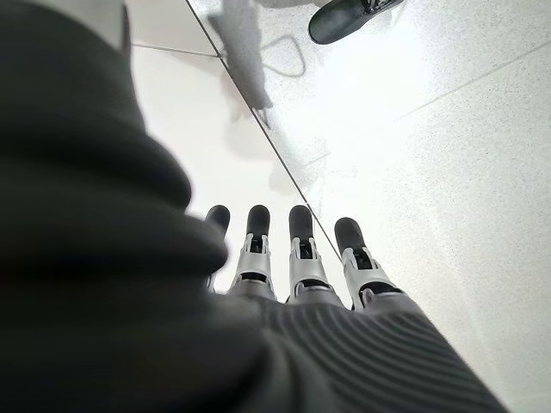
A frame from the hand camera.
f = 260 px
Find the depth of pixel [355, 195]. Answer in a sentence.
In camera coordinates, pixel [355, 195] has a depth of 0.64 meters.
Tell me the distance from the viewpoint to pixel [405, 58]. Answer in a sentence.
The camera sees pixel [405, 58] at a depth of 0.50 meters.
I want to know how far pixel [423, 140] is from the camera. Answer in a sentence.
In this image, the depth of pixel [423, 140] is roughly 0.55 meters.
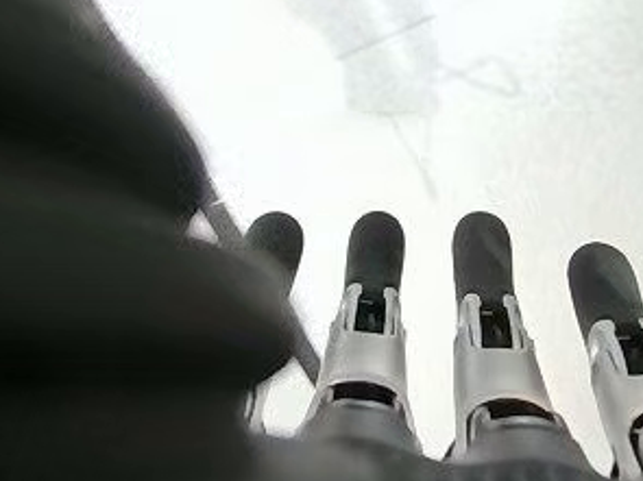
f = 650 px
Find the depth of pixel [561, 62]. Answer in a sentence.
In camera coordinates, pixel [561, 62] has a depth of 0.59 meters.
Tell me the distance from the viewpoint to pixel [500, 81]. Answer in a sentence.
The camera sees pixel [500, 81] at a depth of 0.61 meters.
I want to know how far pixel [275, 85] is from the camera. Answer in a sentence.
In this image, the depth of pixel [275, 85] is roughly 0.65 meters.
